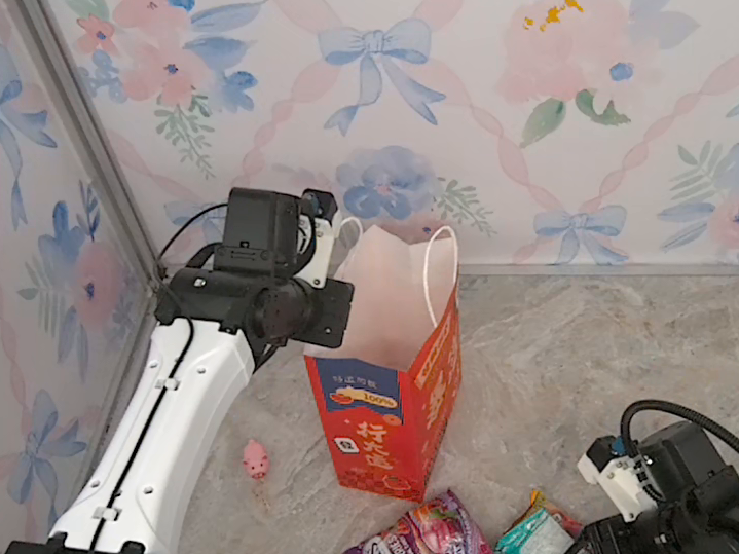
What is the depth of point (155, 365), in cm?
53.0
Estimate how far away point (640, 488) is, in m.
0.80
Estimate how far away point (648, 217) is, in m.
1.21
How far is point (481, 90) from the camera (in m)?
1.04
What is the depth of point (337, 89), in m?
1.03
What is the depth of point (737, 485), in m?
0.71
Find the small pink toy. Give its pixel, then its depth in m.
(254, 459), 0.988 m
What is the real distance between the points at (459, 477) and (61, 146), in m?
0.69
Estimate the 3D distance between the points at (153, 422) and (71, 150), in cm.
71.7
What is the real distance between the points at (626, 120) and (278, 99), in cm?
47.9
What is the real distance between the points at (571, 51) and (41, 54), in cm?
65.7
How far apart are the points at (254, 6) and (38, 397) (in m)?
0.55
